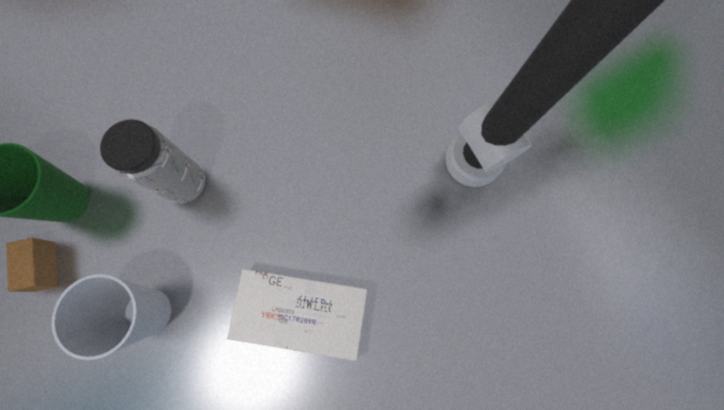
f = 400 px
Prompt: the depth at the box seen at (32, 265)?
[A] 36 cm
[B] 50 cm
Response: B

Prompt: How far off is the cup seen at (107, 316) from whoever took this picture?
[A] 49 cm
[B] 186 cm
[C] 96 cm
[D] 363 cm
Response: A

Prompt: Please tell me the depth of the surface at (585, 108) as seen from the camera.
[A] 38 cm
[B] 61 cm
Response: B

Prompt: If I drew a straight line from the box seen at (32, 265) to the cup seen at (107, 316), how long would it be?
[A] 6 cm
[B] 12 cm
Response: B

